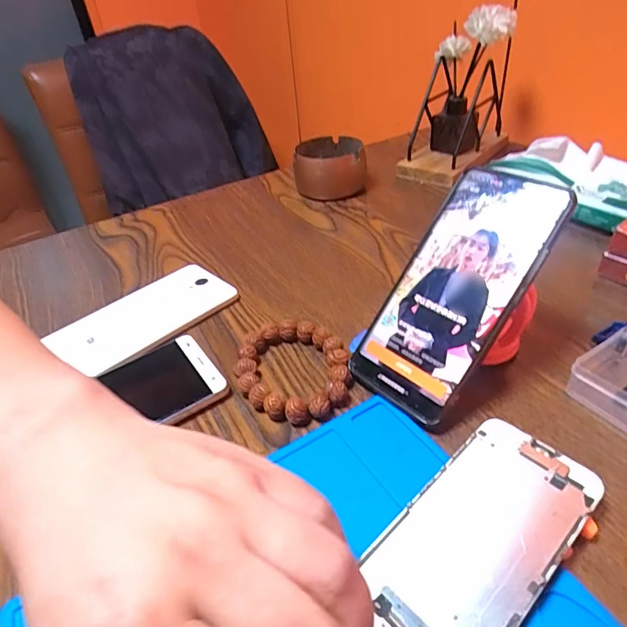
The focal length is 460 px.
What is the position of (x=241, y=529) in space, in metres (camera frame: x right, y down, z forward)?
(-0.024, 0.071, 0.152)

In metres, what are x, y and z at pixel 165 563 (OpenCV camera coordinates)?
(-0.045, 0.075, 0.141)

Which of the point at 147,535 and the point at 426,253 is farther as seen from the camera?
the point at 426,253

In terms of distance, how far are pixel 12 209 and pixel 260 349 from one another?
1.335 meters

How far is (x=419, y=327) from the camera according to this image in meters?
0.299

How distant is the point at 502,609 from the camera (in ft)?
0.635

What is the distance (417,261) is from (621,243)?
180mm

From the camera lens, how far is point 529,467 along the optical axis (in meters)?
0.241

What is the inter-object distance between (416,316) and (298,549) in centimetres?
18.4

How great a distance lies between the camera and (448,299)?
0.293 m

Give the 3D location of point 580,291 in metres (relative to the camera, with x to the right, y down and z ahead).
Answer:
(0.219, -0.018, 0.379)

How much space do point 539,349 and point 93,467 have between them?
28.9 cm

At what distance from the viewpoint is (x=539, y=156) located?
512 millimetres

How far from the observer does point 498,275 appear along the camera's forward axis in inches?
11.07

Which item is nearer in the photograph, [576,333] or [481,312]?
[481,312]

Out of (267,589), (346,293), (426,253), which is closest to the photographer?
(267,589)

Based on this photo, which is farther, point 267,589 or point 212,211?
point 212,211

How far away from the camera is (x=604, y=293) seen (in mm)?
382

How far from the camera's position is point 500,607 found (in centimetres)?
19.4

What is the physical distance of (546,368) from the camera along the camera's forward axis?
31.5 centimetres

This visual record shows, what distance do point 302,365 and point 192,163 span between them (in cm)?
81.9

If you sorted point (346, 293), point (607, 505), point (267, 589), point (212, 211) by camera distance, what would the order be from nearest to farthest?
point (267, 589)
point (607, 505)
point (346, 293)
point (212, 211)

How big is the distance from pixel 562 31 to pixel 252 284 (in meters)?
0.509
